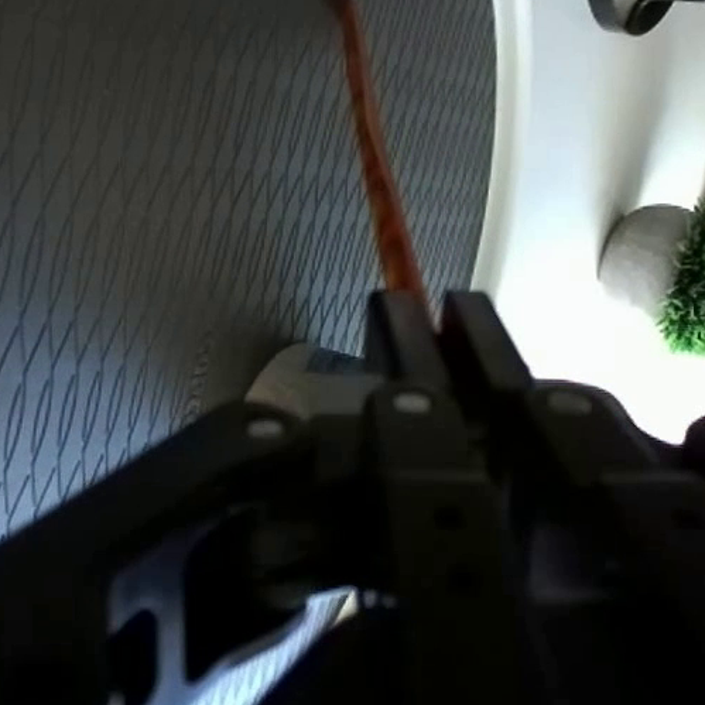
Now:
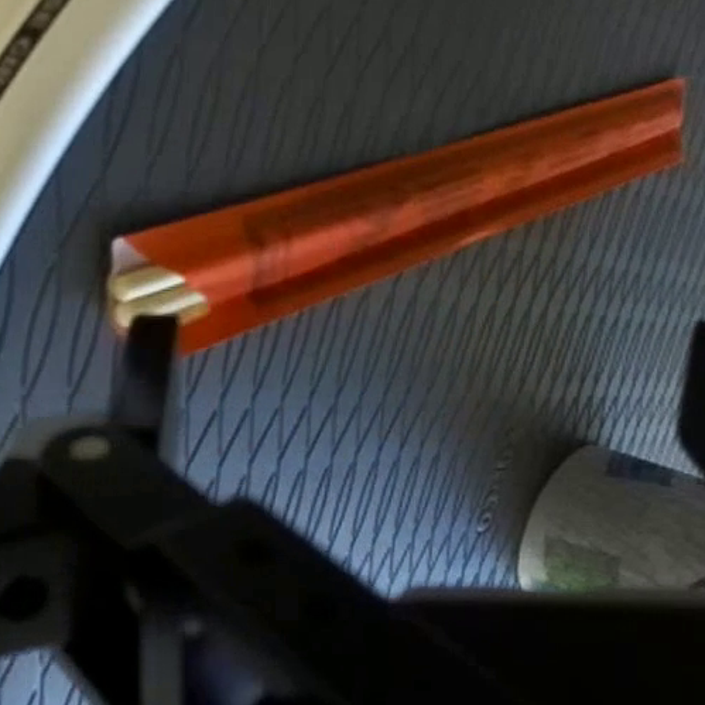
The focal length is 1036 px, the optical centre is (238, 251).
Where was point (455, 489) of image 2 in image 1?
[149, 397]
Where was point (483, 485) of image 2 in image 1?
[181, 391]
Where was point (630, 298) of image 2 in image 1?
[326, 202]
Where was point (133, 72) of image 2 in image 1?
out of view
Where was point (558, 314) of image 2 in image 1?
[246, 222]
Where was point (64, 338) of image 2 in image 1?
out of view
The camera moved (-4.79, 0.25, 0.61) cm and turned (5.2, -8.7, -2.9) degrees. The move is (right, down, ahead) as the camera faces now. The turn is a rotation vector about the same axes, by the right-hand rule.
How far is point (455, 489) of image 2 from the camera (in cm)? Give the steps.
Same point in image 1: (149, 397)
Lens distortion: small
Corrected for the turn = (149, 397) rotated by (-5.2, 8.7, 2.9) degrees = (297, 493)
Parallax in x = 297 - 455 = -158 px
Pixels from centre = 297 - 238 = 59 px
Depth = (focal length × move right - pixels from centre × move ahead) / parallax = (1036 × (-4.79) - 59 × 0.61) / (-158) = (-4962.44 - 35.99) / (-158) = -4998.43 / (-158) = 31.6 cm
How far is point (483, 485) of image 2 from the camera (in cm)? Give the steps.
Same point in image 1: (181, 391)
Lens distortion: small
Corrected for the turn = (181, 391) rotated by (-5.2, 8.7, 2.9) degrees = (329, 490)
Parallax in x = 329 - 483 = -154 px
Pixels from centre = 329 - 238 = 91 px
Depth = (focal length × move right - pixels from centre × move ahead) / parallax = (1036 × (-4.79) - 91 × 0.61) / (-154) = (-4962.44 - 55.51) / (-154) = -5017.95 / (-154) = 32.6 cm
